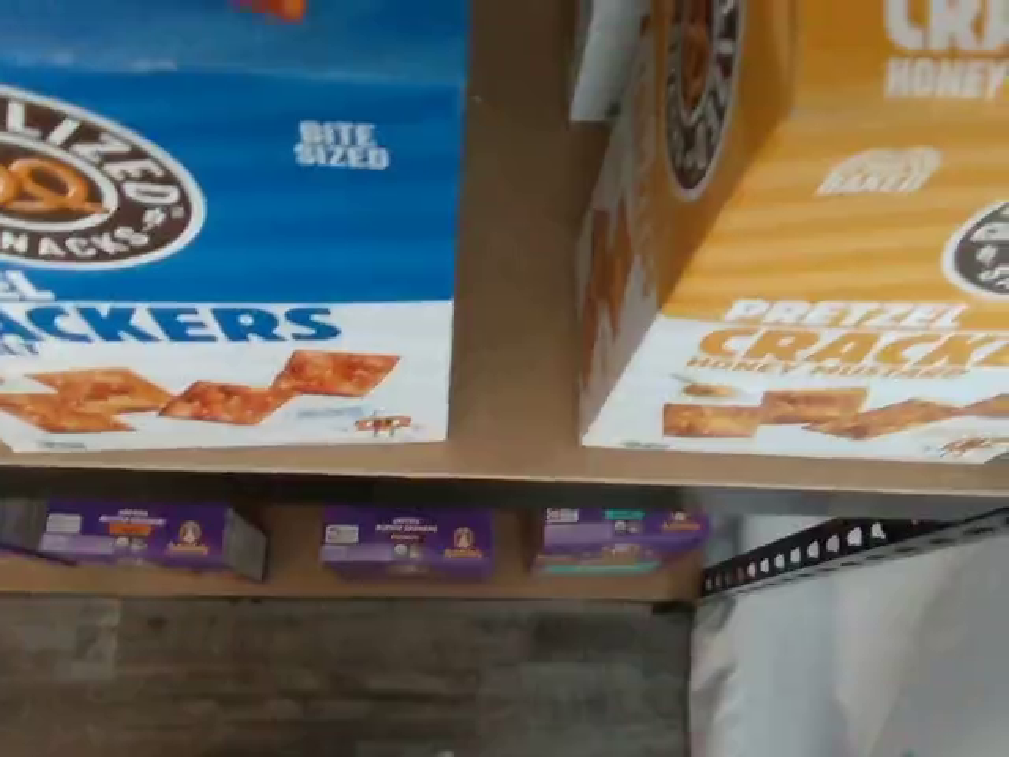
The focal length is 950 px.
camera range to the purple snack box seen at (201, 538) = 756 mm
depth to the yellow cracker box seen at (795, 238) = 163 mm
